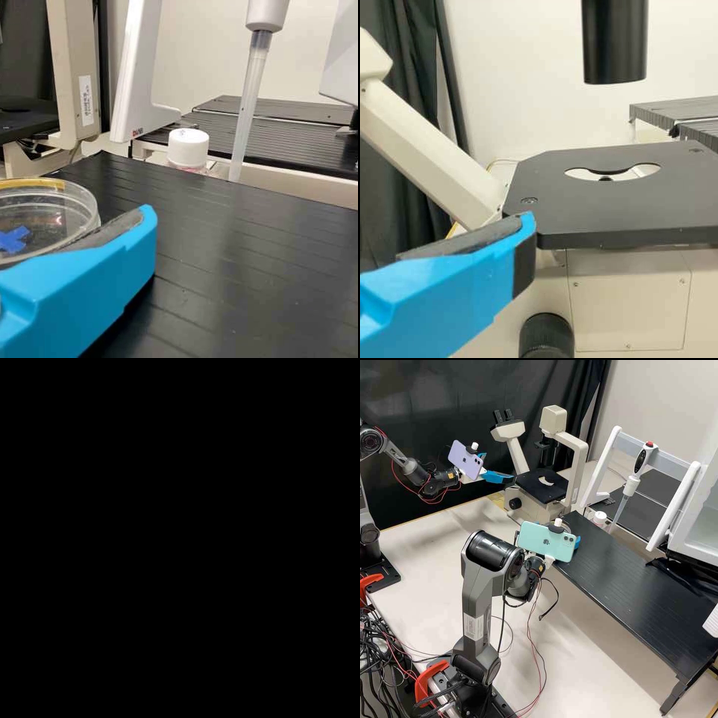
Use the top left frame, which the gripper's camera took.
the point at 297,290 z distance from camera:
160 mm
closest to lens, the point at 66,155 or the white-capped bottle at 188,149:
the white-capped bottle at 188,149
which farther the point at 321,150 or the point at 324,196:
the point at 321,150
